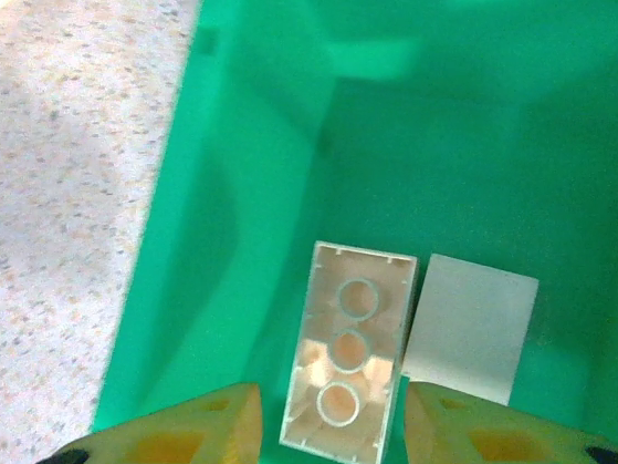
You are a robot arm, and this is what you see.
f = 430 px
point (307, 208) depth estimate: 151 mm
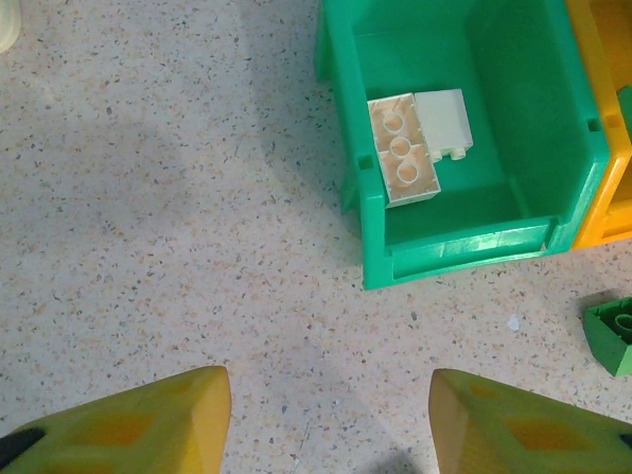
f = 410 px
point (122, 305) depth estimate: 246 mm
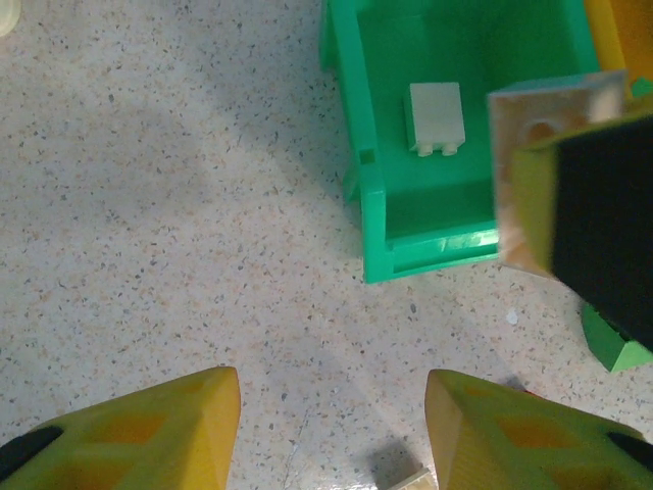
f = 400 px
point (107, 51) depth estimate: 254 mm
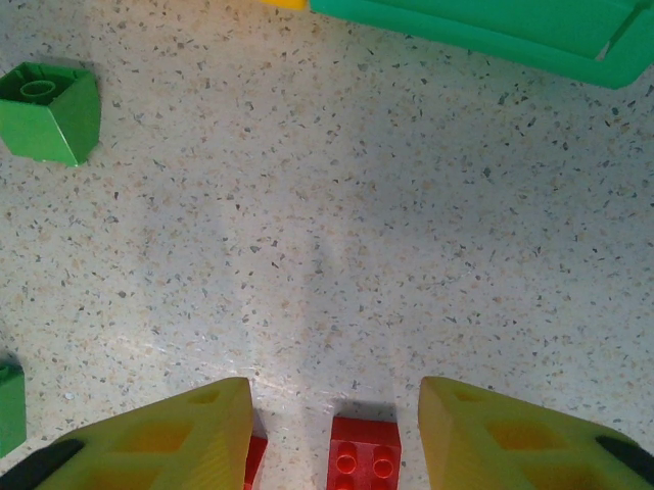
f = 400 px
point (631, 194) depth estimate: 173 mm
